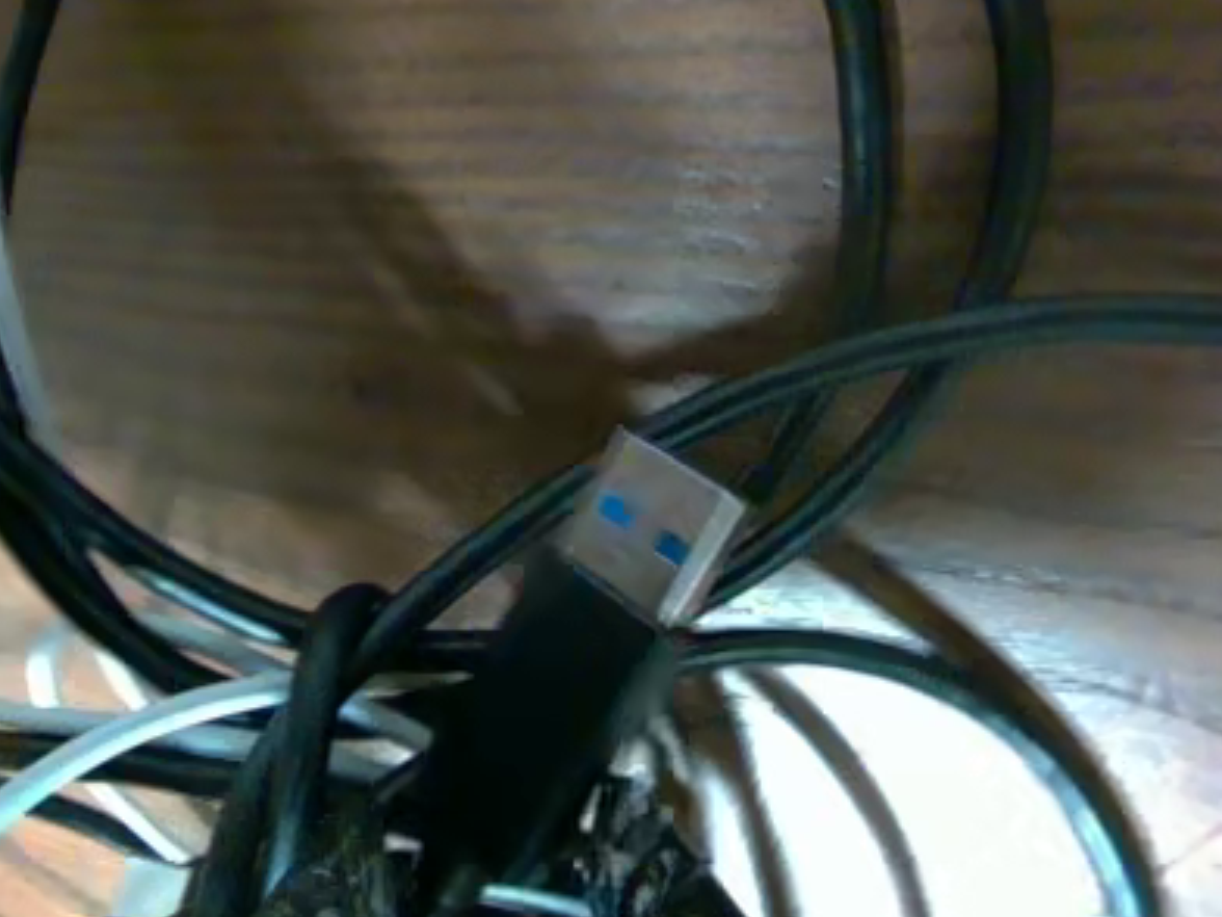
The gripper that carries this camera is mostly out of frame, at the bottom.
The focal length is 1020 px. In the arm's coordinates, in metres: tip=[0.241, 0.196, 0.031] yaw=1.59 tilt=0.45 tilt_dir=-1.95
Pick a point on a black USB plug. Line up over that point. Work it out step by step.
Black USB plug: at (575, 678)
Where the gripper would land: (504, 839)
Offset right in the image ≈ 0.006 m
Offset up in the image ≈ 0.019 m
Image right, in the arm's axes = (cos(yaw), sin(yaw)) = (cos(1.59), sin(1.59)) = (-0.019, 1.000)
Image up, in the arm's axes = (-sin(yaw), cos(yaw)) = (-1.000, -0.019)
Move = offset right · image right + offset up · image up = 0.006 · (-0.019, 1.000) + 0.019 · (-1.000, -0.019) = (-0.019, 0.006) m
New position = tip + move = (0.241, 0.196) + (-0.019, 0.006) = (0.222, 0.202) m
Length of the move = √((-0.019)² + 0.006²) = 0.01992 m
Already lined up (within 0.02 m)? 0.01992 < 0.02, so yes
